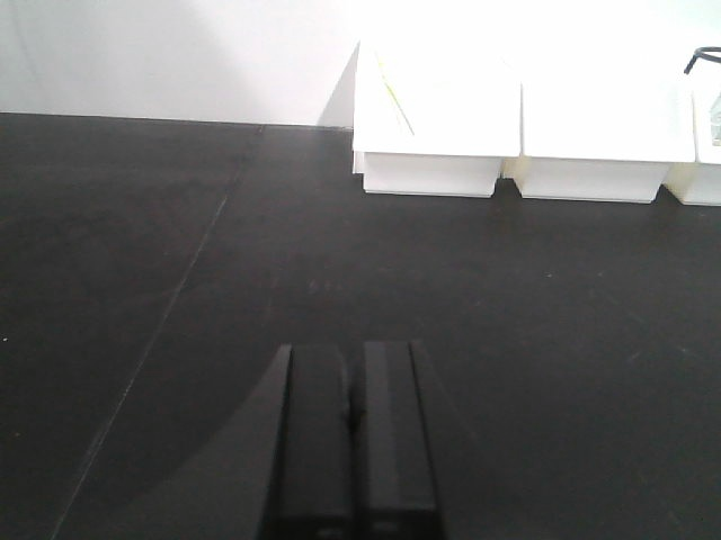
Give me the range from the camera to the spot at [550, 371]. 350 mm
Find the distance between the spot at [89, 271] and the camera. 432 mm
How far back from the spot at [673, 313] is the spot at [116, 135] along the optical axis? 279 mm
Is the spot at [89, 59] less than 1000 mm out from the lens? Yes
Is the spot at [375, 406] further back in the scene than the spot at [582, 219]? No
